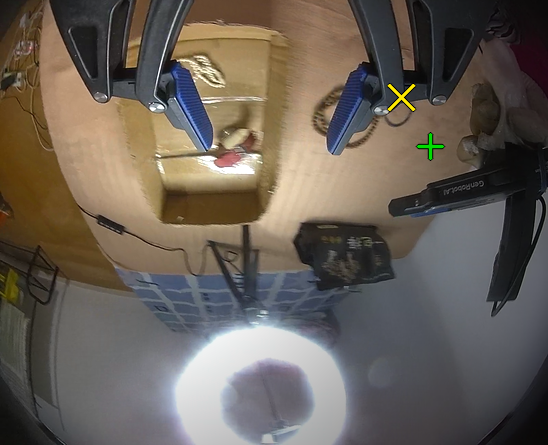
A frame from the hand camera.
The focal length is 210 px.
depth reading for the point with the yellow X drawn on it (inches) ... 2.5
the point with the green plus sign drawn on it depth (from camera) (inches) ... 13.1
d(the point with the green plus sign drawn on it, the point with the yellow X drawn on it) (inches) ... 15.7
